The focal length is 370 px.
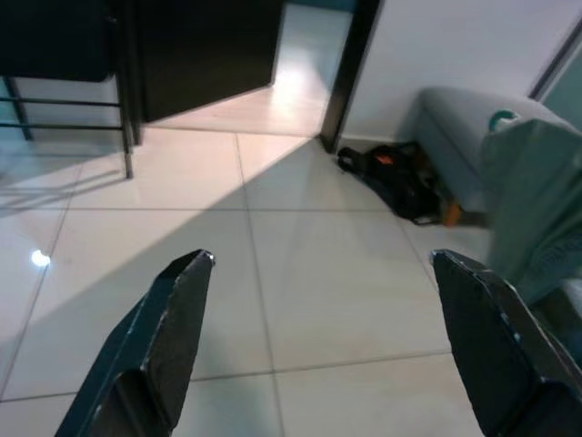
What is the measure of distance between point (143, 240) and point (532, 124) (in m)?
0.95

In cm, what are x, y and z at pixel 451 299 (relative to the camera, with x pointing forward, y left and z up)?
(9.7, -4.1, -2.1)

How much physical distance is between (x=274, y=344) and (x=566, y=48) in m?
1.44

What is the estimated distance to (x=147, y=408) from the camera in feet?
0.23

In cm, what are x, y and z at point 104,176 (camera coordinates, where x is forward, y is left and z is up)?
(116.6, 59.4, 13.1)

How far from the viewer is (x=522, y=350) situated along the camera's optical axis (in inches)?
2.71

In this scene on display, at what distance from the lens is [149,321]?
0.07 m

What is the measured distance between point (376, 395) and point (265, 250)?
471 millimetres

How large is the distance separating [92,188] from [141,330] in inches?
47.16

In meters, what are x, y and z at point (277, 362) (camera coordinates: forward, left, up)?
(0.862, 0.037, -0.335)

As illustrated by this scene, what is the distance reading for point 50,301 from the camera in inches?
33.64

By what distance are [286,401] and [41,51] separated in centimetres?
100.6

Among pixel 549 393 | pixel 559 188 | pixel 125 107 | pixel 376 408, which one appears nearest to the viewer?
pixel 549 393

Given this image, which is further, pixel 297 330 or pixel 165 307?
pixel 297 330

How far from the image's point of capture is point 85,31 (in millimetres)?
910

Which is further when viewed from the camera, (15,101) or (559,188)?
(15,101)

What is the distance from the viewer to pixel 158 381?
0.233 ft

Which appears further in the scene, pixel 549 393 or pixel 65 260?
pixel 65 260

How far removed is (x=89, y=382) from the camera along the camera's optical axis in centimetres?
6.4

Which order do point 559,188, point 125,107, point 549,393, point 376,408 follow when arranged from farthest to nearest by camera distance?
point 125,107
point 376,408
point 559,188
point 549,393

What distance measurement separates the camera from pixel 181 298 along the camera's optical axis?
8.5 cm

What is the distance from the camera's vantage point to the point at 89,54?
0.94 m

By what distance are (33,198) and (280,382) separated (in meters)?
0.85
